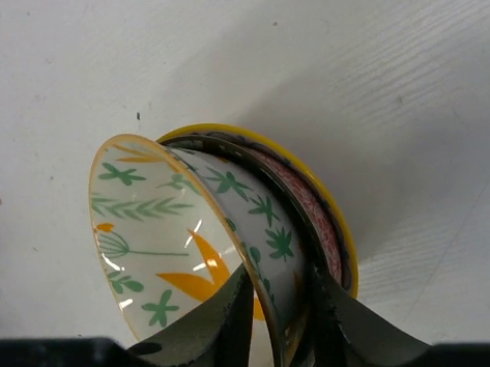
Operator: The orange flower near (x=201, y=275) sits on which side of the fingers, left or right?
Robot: left
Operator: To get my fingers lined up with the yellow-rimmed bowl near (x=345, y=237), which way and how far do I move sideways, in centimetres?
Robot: 2.5 cm right
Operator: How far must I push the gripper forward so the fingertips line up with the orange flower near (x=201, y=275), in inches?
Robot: 1.1 in
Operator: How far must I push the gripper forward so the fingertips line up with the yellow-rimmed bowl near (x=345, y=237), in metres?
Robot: 0.014 m
